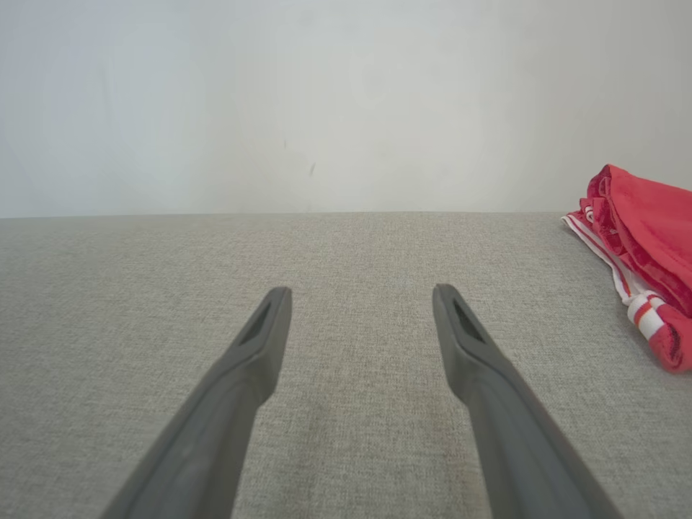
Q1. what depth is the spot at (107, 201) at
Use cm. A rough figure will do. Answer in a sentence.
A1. Looking through the camera, the spot at (107, 201) is about 58 centimeters away.

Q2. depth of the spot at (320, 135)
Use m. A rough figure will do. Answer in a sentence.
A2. The distance between the lens and the spot at (320, 135) is 0.48 meters.

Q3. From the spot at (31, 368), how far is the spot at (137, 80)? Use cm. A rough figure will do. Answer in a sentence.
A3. The straight-line distance between the spot at (31, 368) and the spot at (137, 80) is 44 centimeters.

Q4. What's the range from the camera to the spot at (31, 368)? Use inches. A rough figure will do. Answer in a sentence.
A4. The spot at (31, 368) has a depth from the camera of 7 inches.

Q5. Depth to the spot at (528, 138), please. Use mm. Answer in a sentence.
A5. The estimated depth of the spot at (528, 138) from the camera is 438 millimeters.

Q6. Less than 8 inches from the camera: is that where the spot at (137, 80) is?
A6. no

